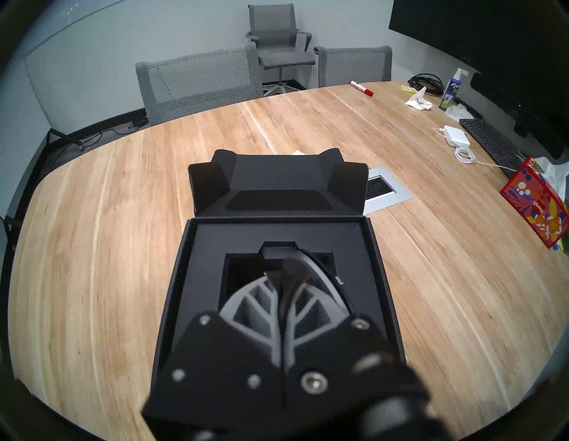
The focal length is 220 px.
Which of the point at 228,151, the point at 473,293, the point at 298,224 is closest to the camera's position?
the point at 298,224

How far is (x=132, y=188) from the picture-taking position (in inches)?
19.80

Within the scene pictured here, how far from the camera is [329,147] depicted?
607 millimetres

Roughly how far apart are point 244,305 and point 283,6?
8.574ft

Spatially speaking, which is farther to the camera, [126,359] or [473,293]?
[473,293]

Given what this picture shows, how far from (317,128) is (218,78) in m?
0.42

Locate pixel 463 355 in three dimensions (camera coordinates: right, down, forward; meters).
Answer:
(0.303, 0.229, 0.290)

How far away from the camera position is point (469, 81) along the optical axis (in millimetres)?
808

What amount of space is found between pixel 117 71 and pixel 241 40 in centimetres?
124.1

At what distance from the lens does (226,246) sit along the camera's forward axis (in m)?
0.25

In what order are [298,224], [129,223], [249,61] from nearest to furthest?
[298,224] < [129,223] < [249,61]

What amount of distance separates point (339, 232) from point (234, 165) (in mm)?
362

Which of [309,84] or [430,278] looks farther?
[309,84]

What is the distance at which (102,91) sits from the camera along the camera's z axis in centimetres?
171.8

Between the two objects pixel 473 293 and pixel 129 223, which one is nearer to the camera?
pixel 473 293

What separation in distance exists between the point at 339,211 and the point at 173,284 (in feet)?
0.71

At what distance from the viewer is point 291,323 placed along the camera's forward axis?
0.08m

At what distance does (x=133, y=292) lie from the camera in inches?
13.89

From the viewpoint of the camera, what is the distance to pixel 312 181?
507mm

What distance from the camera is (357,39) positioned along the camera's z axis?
4.422 feet

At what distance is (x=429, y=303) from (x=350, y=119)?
60.1 cm

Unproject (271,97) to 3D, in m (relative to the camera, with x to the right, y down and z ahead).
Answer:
(-0.042, -0.465, 0.794)

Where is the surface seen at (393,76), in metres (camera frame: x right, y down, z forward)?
(0.693, -0.891, 1.210)
